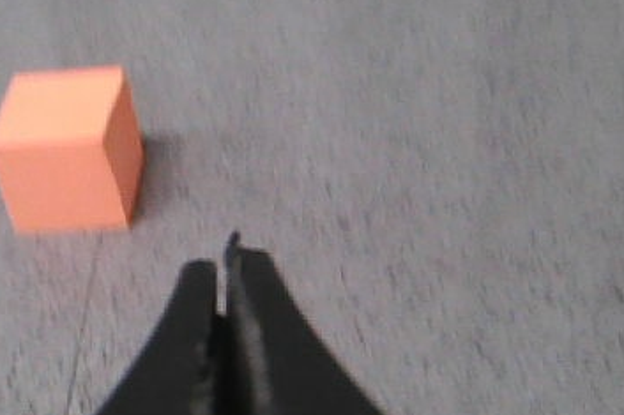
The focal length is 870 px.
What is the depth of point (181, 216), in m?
0.454
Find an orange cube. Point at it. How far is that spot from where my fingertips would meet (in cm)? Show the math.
Where the fingertips would meet: at (234, 320), depth ≈ 11.7 cm
Orange cube: at (66, 145), depth ≈ 42.2 cm
Ahead = object depth - fingertip depth = 42.2 - 11.7 = 30.5 cm
Right of the fingertips ≈ -7.4 cm
Down from the fingertips ≈ -0.1 cm
Straight-line distance = √(ahead² + right² + down²) = √(30.5² + (-7.4)² + (-0.1)²) = 31.4 cm
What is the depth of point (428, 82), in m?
0.522
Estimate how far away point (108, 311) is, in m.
0.406
